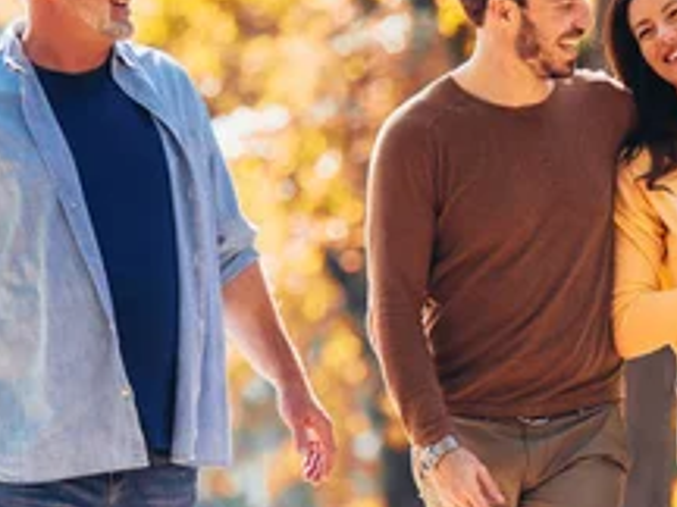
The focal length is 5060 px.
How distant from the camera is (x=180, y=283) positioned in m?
11.5

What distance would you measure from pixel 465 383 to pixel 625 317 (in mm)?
403

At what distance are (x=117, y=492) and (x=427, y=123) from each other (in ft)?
3.59

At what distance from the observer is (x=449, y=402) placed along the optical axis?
1172cm

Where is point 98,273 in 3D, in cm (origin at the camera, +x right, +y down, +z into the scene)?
(-53, 5, 1127)

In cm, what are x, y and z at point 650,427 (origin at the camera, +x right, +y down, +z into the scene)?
(173, 96, 2798)

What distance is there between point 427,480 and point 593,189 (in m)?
0.78

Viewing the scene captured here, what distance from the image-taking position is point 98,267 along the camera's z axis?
11.3 meters

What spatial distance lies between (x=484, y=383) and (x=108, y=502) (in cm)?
91

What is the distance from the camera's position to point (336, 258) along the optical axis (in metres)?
37.6

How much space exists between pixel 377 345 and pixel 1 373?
85 cm

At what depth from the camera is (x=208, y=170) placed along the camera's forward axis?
1176 cm

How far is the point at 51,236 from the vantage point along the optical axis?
1128 cm

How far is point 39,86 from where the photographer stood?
37.5 ft

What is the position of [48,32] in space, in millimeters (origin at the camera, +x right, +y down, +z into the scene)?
(-655, -500, 11502)

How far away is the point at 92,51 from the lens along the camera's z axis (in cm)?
1157

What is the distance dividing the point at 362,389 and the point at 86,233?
34.2 metres

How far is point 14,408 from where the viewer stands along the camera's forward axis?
1125cm
